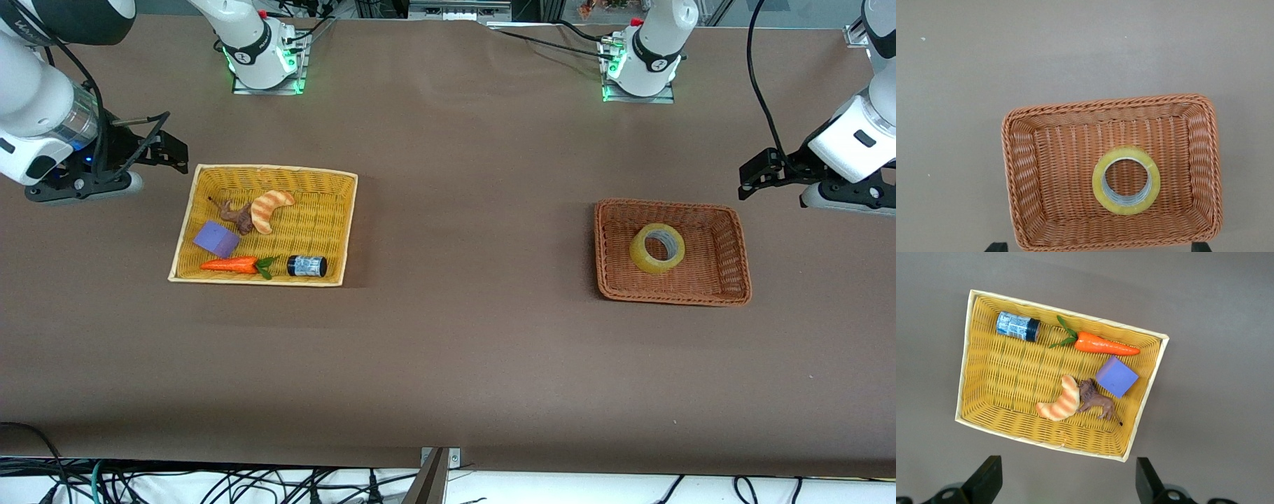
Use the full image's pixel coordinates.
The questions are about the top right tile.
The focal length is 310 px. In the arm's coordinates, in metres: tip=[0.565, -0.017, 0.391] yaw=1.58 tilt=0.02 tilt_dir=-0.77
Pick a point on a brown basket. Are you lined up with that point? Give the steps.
Brown basket: pixel (1110, 101)
Going straight down, the gripper lands at: (1118, 143)
Error right in the image ≈ -0.010 m
Error up in the image ≈ 0.075 m
Image right, in the arm's axes = (cos(yaw), sin(yaw)) = (cos(1.58), sin(1.58)) = (-0.009, 1.000)
Image up, in the arm's axes = (-sin(yaw), cos(yaw)) = (-1.000, -0.009)
Move = error right × image right + error up × image up = -0.010 × (-0.009, 1.000) + 0.075 × (-1.000, -0.009) = (-0.075, -0.011) m
Goal = tip + move = (0.565, -0.017) + (-0.075, -0.011) = (0.490, -0.028) m
Distance to move = √((-0.075)² + (-0.011)²) = 0.076 m
Lined up (within 0.02 m)? 0.076 ≥ 0.02, so no
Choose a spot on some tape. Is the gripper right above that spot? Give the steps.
Tape: pixel (1125, 180)
Going straight down, the gripper lands at: (1118, 143)
Error right in the image ≈ 0.011 m
Error up in the image ≈ -0.066 m
Image right, in the arm's axes = (cos(yaw), sin(yaw)) = (cos(1.58), sin(1.58)) = (-0.009, 1.000)
Image up, in the arm's axes = (-sin(yaw), cos(yaw)) = (-1.000, -0.009)
Move = error right × image right + error up × image up = 0.011 × (-0.009, 1.000) + (-0.066) × (-1.000, -0.009) = (0.066, 0.012) m
Goal = tip + move = (0.565, -0.017) + (0.066, 0.012) = (0.631, -0.005) m
Distance to move = √(0.066² + 0.012²) = 0.067 m
Lined up (within 0.02 m)? 0.067 ≥ 0.02, so no
